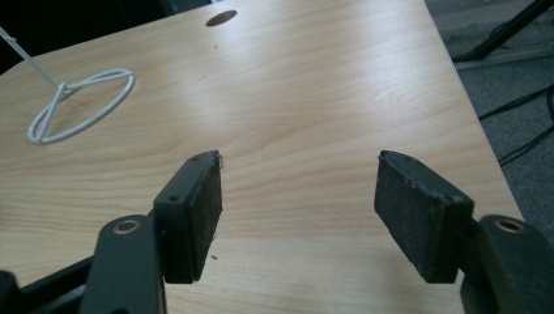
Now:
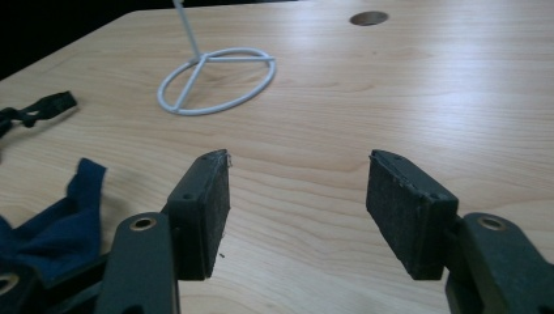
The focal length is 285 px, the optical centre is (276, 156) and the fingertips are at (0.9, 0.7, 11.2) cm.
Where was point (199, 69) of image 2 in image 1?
[56, 99]
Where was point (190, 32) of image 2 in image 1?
[44, 74]
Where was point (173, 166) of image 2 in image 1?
[30, 189]
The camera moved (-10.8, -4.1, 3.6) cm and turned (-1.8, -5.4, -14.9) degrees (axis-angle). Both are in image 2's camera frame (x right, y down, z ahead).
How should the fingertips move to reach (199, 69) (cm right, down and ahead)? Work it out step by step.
Match in image 1: (56, 99)
Lens distortion: small
With the camera's turn undone = (56, 99) rotated by (1.8, 5.4, 14.9) degrees = (115, 45)
Shift in x = 115 - 199 = -84 px
Pixels from centre = 115 - 276 = -161 px
Depth = (focal length · move right - pixels from centre · move ahead) / shift = (285 · (-10.8) - (-161) · 3.6) / (-84) = (-3078 - (-579.6)) / (-84) = -2498.4 / (-84) = 29.7 cm
Right of the camera = (x - centre x) · depth / focal length = (199 - 276) · 29.7 / 285 = -8.0 cm
Down from the camera = (y - centre y) · depth / focal length = (69 - 156) · 29.7 / 285 = -9.1 cm
Offset = (right, down, depth) - fingertips = (-8.0, -9.1, 29.7) - (0.9, 0.7, 11.2) = (-8.9, -9.8, 18.5) cm
Between the fingers? no
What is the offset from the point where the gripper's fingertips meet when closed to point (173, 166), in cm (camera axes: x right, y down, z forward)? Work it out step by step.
Match in image 1: (30, 189)
Lens distortion: small
With the camera's turn undone = (30, 189) rotated by (1.8, 5.4, 14.9) degrees = (74, 122)
Shift in x = 74 - 173 = -99 px
Pixels from centre = 74 - 276 = -202 px
Depth = (focal length · move right - pixels from centre · move ahead) / shift = (285 · (-10.8) - (-202) · 3.6) / (-99) = (-3078 - (-727.2)) / (-99) = -2350.8 / (-99) = 23.7 cm
Right of the camera = (x - centre x) · depth / focal length = (173 - 276) · 23.7 / 285 = -8.6 cm
Down from the camera = (y - centre y) · depth / focal length = (166 - 156) · 23.7 / 285 = 0.8 cm
Offset = (right, down, depth) - fingertips = (-8.6, 0.8, 23.7) - (0.9, 0.7, 11.2) = (-9.5, 0.1, 12.5) cm
Between the fingers? no
